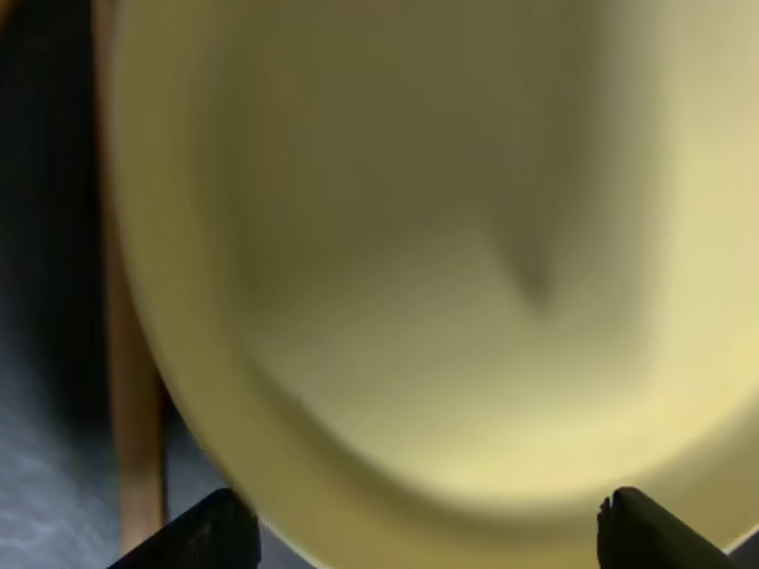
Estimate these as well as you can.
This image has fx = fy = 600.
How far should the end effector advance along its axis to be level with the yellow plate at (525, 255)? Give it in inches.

1.8in

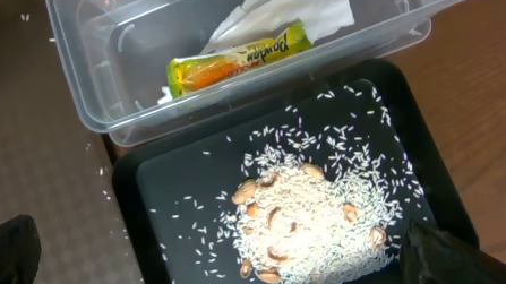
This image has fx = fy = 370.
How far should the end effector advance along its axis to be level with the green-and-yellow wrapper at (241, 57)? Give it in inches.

9.9in

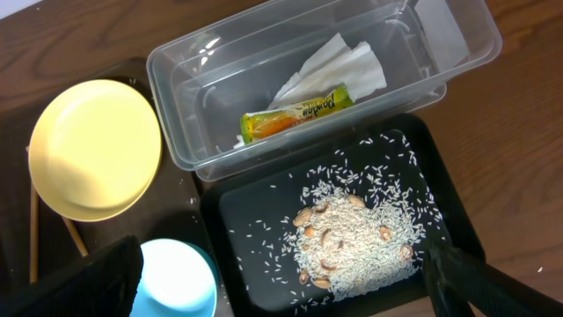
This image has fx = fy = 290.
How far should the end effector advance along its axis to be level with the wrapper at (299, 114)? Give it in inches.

9.9in

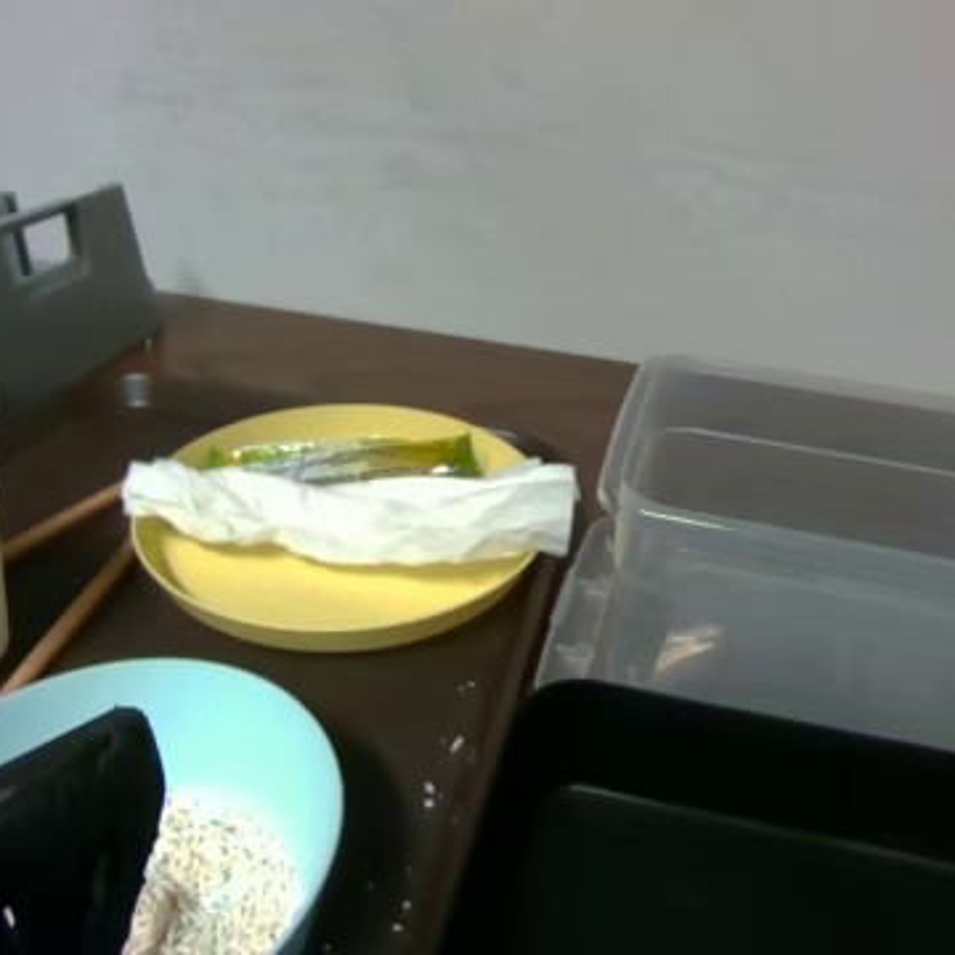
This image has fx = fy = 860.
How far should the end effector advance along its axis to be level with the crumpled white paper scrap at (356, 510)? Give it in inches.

10.4in

